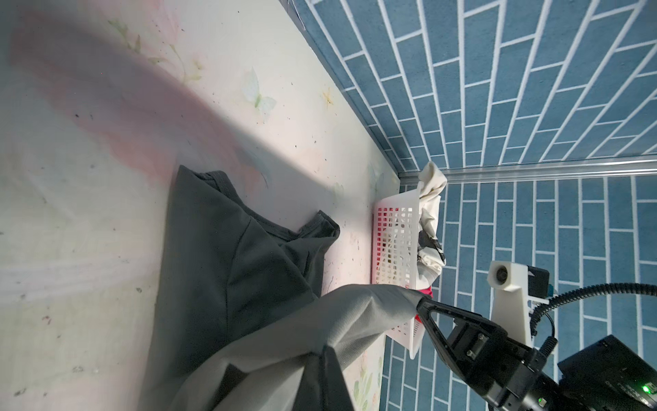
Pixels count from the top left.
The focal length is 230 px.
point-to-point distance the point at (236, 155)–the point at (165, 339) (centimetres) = 15.6
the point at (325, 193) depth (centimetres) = 36.3
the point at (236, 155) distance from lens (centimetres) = 22.2
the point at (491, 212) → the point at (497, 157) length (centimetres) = 14.6
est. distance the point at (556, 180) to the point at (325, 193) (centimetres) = 65.2
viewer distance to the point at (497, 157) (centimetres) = 60.6
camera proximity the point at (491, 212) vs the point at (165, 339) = point at (165, 339)
